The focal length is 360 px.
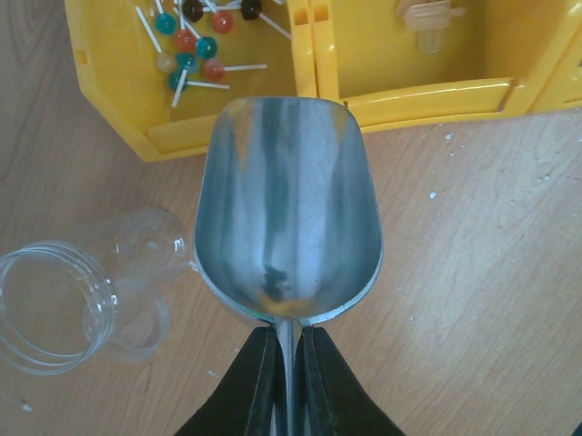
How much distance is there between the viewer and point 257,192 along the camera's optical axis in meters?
0.13

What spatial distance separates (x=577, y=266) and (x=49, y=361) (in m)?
0.34

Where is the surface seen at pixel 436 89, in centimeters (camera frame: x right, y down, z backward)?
(8.3, -7.3, -19.8)

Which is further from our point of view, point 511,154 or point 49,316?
point 49,316

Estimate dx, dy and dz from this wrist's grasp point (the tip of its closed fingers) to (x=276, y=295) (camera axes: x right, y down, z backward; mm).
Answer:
(-4, -9, -22)

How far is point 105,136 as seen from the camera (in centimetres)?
26.8

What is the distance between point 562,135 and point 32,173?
1.281 ft

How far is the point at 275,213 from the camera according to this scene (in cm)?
13.0

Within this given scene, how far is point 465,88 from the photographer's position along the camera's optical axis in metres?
0.20

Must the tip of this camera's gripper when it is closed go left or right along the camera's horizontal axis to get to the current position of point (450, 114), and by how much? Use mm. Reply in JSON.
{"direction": "right", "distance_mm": 96}

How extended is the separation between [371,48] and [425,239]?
0.14m

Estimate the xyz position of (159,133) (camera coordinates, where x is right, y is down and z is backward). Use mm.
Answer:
(-79, -54, -219)

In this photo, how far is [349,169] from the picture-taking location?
136mm

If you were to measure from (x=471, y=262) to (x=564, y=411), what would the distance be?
14.3 cm

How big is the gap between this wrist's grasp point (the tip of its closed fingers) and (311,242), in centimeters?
4.2

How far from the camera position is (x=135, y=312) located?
0.963 ft

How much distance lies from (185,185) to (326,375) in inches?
8.96

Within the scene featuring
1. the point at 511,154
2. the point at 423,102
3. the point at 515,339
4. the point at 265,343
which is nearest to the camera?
the point at 265,343

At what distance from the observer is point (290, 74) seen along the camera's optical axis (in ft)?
0.80

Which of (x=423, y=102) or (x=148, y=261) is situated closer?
(x=423, y=102)

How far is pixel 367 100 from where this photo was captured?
0.663 feet

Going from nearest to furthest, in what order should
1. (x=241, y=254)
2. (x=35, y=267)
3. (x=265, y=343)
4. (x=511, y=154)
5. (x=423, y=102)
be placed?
(x=265, y=343), (x=241, y=254), (x=423, y=102), (x=511, y=154), (x=35, y=267)

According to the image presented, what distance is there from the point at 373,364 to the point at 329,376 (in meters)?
0.24

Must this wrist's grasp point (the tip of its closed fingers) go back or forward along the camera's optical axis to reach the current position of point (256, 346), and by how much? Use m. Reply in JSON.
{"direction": "back", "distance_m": 0.018}

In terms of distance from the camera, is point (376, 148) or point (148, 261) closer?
point (376, 148)

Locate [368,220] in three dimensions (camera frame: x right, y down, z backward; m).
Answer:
(0.029, 0.000, -0.129)

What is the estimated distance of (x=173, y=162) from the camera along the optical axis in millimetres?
267
